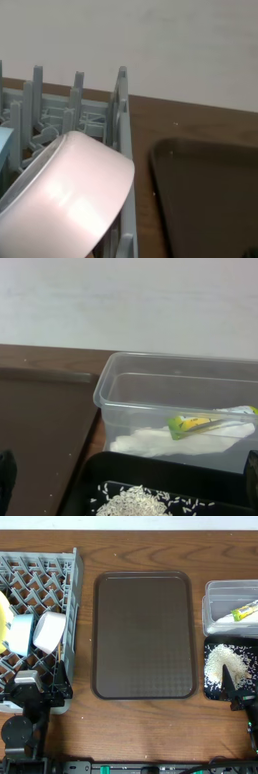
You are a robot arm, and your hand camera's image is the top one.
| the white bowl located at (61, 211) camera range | 7 in |
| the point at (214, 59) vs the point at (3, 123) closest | The point at (3, 123) |
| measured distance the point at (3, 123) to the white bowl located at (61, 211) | 10 in |
